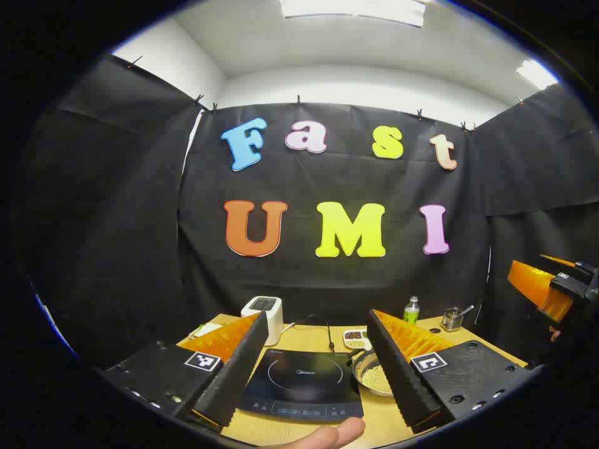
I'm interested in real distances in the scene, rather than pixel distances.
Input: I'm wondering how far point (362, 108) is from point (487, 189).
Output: It comes to 94.7 cm.
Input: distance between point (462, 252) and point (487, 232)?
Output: Roughly 24.6 cm.
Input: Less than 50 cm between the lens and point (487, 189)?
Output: No
